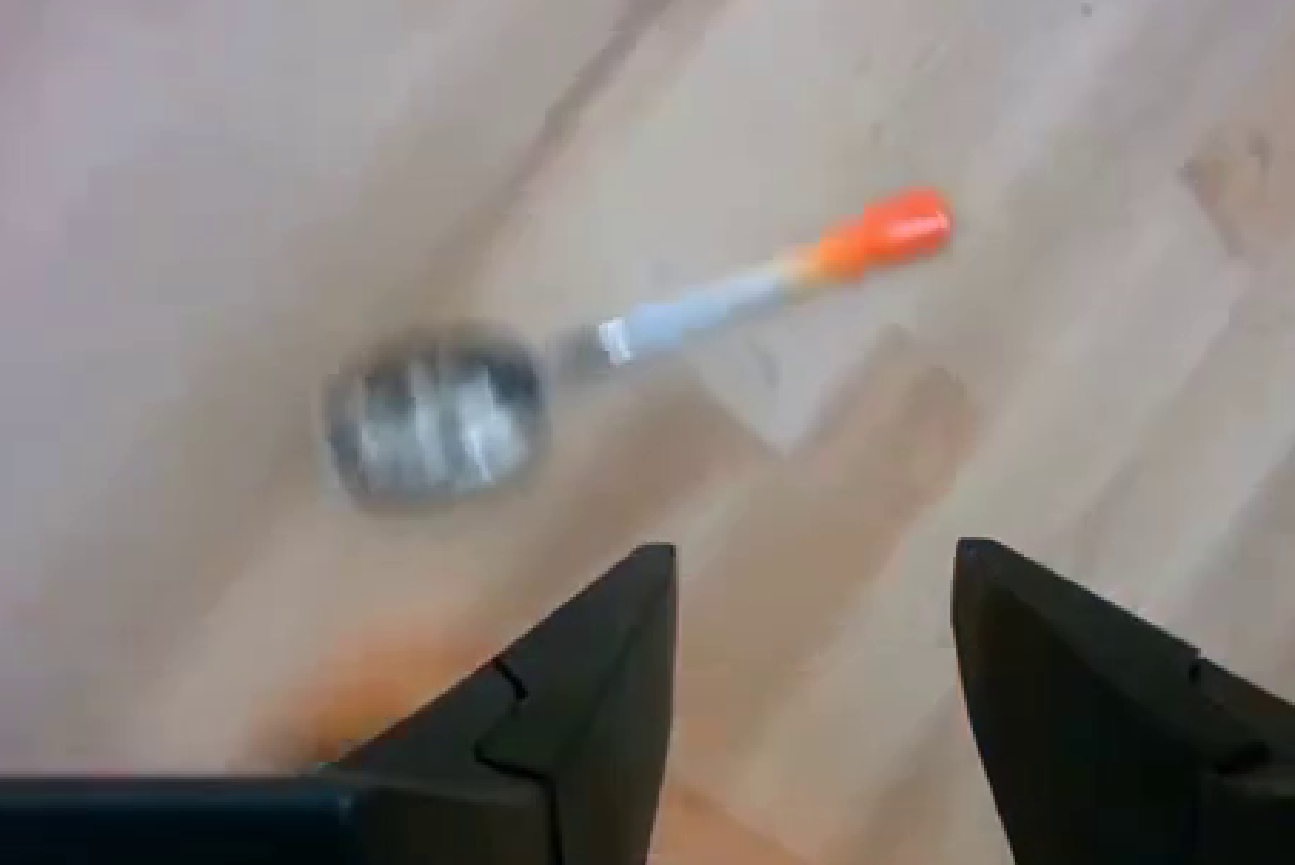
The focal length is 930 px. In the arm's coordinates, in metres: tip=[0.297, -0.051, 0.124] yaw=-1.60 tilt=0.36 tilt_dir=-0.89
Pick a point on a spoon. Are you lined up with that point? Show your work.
Spoon: pixel (432, 409)
Going straight down, the gripper lands at: (630, 433)
Offset right in the picture ≈ -0.048 m
Offset up in the picture ≈ 0.008 m
Picture right, in the arm's axes = (cos(yaw), sin(yaw)) = (cos(-1.60), sin(-1.60)) = (-0.029, -1.000)
Picture up, in the arm's axes = (-sin(yaw), cos(yaw)) = (1.000, -0.029)
Move = offset right · picture right + offset up · picture up = -0.048 · (-0.029, -1.000) + 0.008 · (1.000, -0.029) = (0.009, 0.048) m
Target = tip + move = (0.297, -0.051) + (0.009, 0.048) = (0.306, -0.003) m
Length of the move = √(0.009² + 0.048²) = 0.049 m
Lined up (within 0.02 m)? 0.049 ≥ 0.02, so no
